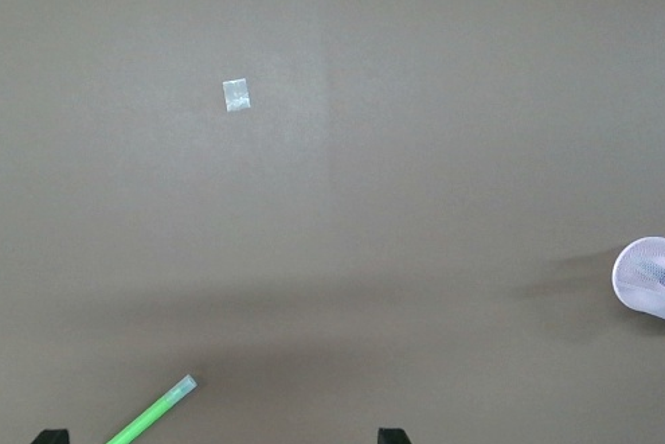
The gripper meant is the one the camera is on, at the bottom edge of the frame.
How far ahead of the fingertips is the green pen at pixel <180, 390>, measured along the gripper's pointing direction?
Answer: 38.7 cm along the approach axis.
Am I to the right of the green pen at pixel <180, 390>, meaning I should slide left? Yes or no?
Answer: yes
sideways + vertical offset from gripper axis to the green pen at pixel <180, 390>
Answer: It's 7.4 cm left and 13.2 cm down in the gripper's frame.
